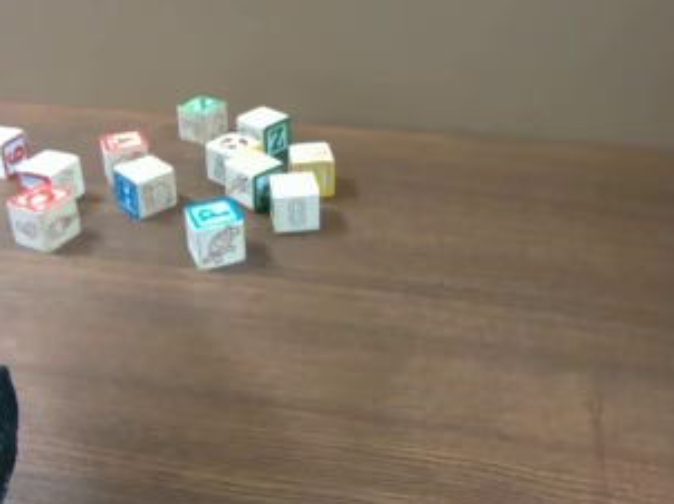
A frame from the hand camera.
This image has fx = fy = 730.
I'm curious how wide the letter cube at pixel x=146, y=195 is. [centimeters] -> 4
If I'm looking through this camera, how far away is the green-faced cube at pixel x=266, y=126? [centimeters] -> 55
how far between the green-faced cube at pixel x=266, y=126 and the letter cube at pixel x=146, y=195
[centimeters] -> 11
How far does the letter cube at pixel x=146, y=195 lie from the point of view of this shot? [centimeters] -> 48
